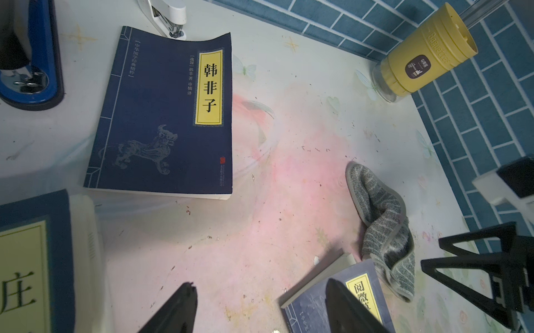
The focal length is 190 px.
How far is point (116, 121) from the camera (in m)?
0.184
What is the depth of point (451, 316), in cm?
35.8
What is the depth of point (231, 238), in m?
0.210
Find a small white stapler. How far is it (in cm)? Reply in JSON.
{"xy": [164, 12], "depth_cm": 21.6}
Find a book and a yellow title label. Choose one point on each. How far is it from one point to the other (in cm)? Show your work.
Book: pixel (162, 146), depth ~ 19.3 cm
Yellow title label: pixel (210, 61), depth ~ 22.6 cm
Gap in the image plane ~ 10.9 cm
Depth gap = 22.6 - 19.3 = 3.3 cm
Total distance = sqrt(gap in the image plane**2 + depth gap**2) = sqrt(10.9**2 + 3.3**2) = 11.4 cm
